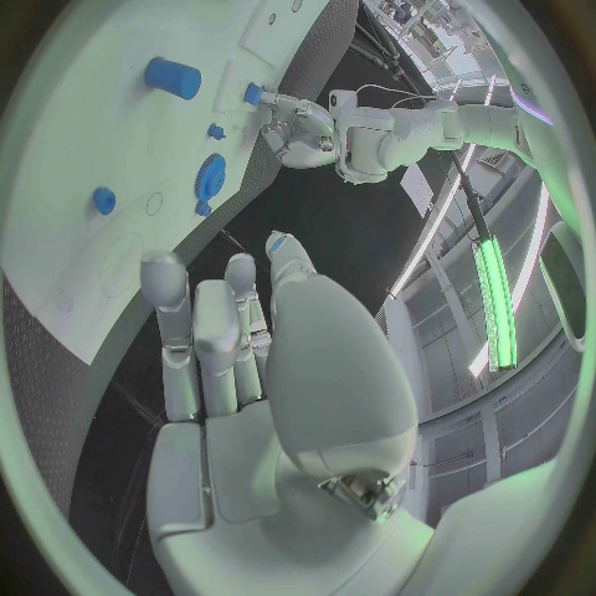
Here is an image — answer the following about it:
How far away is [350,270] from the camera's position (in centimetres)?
109.7

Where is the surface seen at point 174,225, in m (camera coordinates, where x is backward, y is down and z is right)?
(-0.198, -0.082, -0.168)

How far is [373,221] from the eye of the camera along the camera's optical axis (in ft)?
3.210

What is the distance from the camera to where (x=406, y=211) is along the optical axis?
942 millimetres

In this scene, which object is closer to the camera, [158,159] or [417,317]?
[158,159]

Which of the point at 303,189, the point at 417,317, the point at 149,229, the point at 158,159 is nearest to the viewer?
the point at 158,159

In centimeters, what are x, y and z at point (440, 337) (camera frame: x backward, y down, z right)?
(-190.5, 48.4, 223.8)

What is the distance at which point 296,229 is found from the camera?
101.7 centimetres

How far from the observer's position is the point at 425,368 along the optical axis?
78.36 inches

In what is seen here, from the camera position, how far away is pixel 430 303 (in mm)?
2226

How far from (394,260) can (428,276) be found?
1.958 m

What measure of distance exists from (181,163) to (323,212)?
93.8cm

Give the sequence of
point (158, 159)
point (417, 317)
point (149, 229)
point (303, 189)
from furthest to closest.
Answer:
point (417, 317) > point (303, 189) > point (149, 229) > point (158, 159)

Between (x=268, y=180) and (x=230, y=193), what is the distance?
14.27 inches

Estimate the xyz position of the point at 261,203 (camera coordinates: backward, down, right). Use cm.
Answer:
(-96.3, -46.4, -18.5)

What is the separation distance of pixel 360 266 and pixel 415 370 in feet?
5.565

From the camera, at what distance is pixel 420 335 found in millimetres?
2292

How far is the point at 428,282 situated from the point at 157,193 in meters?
3.326

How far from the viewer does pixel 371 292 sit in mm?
1151

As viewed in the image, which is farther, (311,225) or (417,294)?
(417,294)

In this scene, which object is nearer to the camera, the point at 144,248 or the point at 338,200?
the point at 144,248

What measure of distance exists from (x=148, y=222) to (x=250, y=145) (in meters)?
0.245

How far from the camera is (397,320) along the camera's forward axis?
2.126m
